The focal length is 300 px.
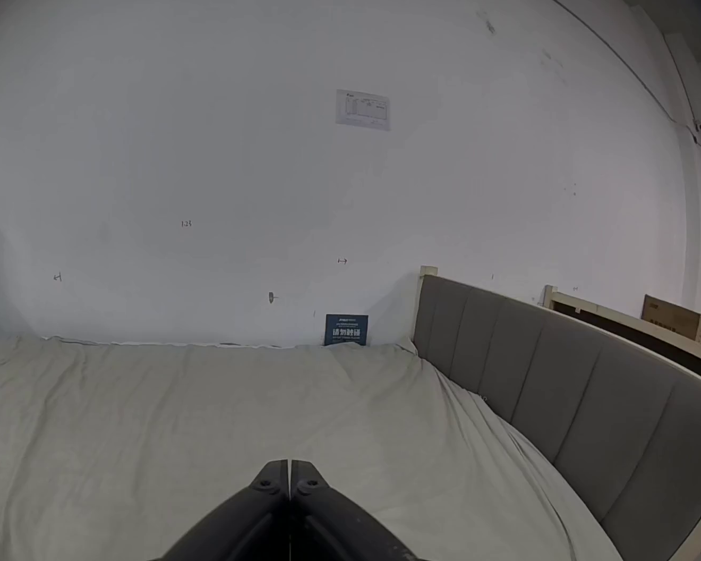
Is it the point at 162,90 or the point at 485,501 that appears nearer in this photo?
the point at 485,501

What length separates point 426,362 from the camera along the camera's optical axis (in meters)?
0.980

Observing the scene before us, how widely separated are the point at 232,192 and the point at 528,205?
1.388 meters

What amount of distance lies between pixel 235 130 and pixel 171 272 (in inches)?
23.72

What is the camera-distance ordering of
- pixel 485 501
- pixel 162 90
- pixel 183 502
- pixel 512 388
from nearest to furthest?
pixel 183 502 → pixel 485 501 → pixel 512 388 → pixel 162 90

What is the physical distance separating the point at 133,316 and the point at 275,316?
0.592 m

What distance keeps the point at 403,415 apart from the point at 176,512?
516 millimetres

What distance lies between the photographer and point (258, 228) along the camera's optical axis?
1.089 metres

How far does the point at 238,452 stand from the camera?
0.459 m

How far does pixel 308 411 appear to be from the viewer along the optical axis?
0.632 m

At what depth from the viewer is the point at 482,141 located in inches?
50.44

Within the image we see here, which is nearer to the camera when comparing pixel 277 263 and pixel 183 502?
pixel 183 502

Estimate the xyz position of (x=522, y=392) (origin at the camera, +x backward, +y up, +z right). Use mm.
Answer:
(-576, -224, 390)

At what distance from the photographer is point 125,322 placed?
38.63 inches

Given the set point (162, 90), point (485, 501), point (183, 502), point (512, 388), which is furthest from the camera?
point (162, 90)

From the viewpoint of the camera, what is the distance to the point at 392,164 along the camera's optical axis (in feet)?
3.904

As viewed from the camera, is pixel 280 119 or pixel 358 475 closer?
pixel 358 475

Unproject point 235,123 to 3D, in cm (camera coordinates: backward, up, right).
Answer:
(-101.3, 61.9, -40.5)

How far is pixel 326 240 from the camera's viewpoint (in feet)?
3.806

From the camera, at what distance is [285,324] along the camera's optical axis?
1.160 meters

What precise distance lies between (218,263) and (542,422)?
111.5 centimetres

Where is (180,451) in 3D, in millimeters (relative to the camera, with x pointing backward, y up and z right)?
(-424, -306, -303)

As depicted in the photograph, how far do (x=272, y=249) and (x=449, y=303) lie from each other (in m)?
0.659
